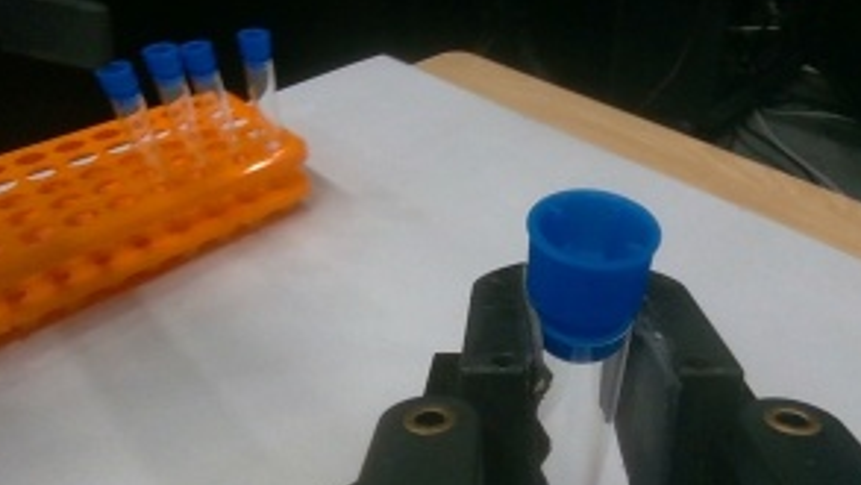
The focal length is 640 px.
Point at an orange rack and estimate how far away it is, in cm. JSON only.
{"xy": [27, 233], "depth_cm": 33.4}
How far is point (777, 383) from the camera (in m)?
0.312
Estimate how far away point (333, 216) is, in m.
0.426
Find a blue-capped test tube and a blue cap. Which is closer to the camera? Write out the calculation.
Blue-capped test tube: at (198, 48), depth ≈ 34.4 cm
Blue cap: at (595, 236), depth ≈ 7.3 cm
Compare the depths: 7.3 < 34.4
Closer to the camera: blue cap
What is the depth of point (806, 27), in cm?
190.6
